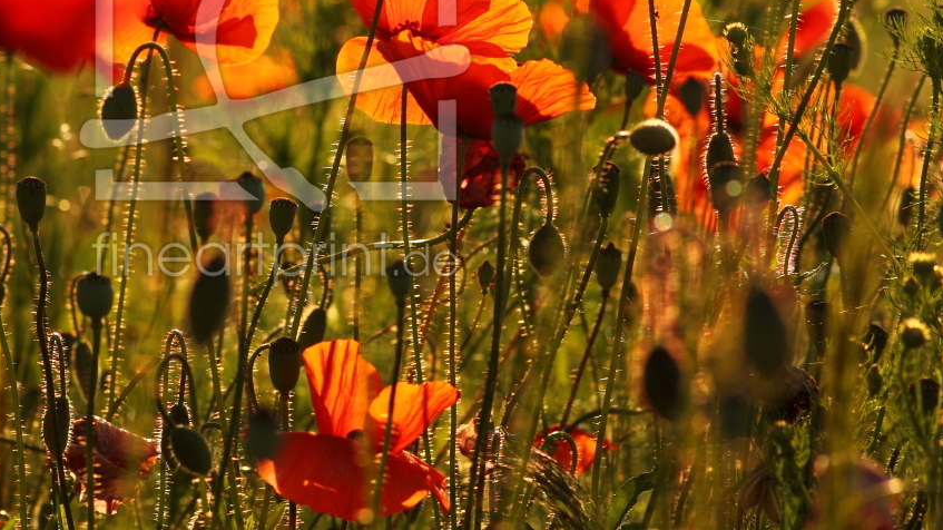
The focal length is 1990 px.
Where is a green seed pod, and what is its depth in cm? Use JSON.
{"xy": [209, 298], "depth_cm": 44.1}
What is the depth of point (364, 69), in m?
0.55
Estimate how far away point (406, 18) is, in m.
0.56
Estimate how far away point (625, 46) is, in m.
0.59
